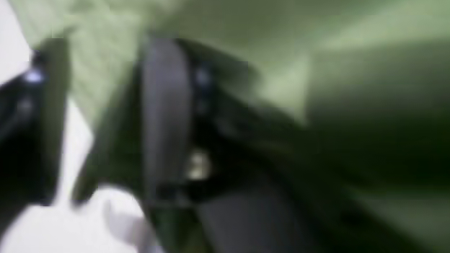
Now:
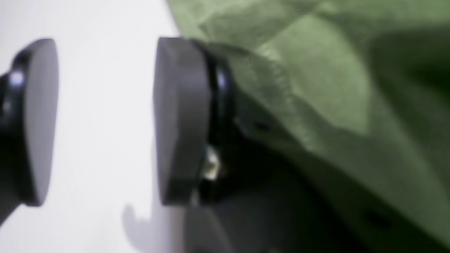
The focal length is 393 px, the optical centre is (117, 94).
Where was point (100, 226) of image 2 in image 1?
out of view
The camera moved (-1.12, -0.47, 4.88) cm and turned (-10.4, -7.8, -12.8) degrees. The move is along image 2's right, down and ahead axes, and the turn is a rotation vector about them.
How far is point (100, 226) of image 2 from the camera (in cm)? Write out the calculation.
Same point in image 1: out of view, so can't triangulate
Depth ≈ 17.4 cm
